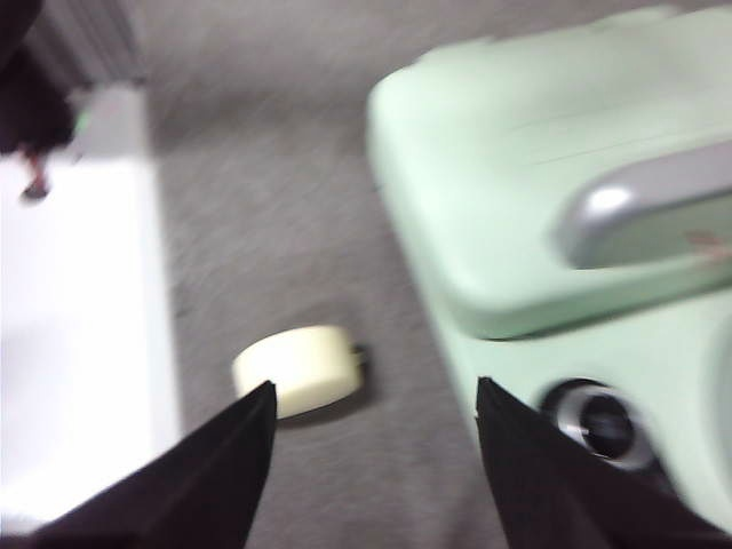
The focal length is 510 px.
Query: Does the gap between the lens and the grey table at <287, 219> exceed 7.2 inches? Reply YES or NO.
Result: YES
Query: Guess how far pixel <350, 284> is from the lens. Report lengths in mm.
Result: 325 millimeters
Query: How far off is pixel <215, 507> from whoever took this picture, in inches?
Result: 3.4 inches
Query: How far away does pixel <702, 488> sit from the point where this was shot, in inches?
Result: 8.3 inches
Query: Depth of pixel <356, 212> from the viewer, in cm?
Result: 35.3 centimeters
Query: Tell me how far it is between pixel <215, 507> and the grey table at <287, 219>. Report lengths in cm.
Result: 27.7 centimeters
